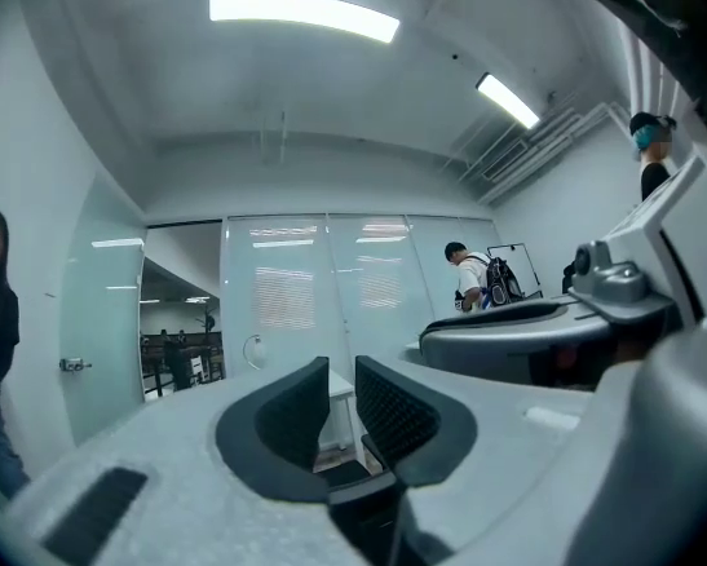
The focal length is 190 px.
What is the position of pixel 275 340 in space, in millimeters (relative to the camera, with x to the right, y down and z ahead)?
(-686, 525, 1649)

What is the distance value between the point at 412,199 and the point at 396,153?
804 millimetres

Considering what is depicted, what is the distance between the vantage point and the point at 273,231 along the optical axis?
1.852 metres

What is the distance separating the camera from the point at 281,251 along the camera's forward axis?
184.1cm

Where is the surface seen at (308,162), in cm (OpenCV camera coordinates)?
(-56.9, -154.3, 217.1)

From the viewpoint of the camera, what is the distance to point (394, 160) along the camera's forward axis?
267.8 centimetres

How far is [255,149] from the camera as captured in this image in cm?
197.2

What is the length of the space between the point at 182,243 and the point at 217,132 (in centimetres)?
138.5

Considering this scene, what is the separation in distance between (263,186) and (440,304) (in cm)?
250.8

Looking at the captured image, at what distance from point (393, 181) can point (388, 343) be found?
2150 mm

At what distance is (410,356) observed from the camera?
78.75 inches

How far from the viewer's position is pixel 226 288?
1.604m

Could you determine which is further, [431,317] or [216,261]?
[431,317]

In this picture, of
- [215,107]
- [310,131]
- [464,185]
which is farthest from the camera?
[464,185]

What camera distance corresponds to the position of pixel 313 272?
1.895m

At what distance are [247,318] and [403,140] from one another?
9.765 ft

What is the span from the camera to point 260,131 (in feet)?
5.475

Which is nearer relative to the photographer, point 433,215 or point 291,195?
point 291,195

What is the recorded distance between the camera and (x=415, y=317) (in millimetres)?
2134

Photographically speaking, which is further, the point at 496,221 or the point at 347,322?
the point at 496,221

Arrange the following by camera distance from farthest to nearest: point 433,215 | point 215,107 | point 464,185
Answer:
point 464,185, point 433,215, point 215,107

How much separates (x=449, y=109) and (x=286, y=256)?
9.045 ft

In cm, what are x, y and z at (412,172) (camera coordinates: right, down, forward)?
(96.4, -173.1, 274.5)
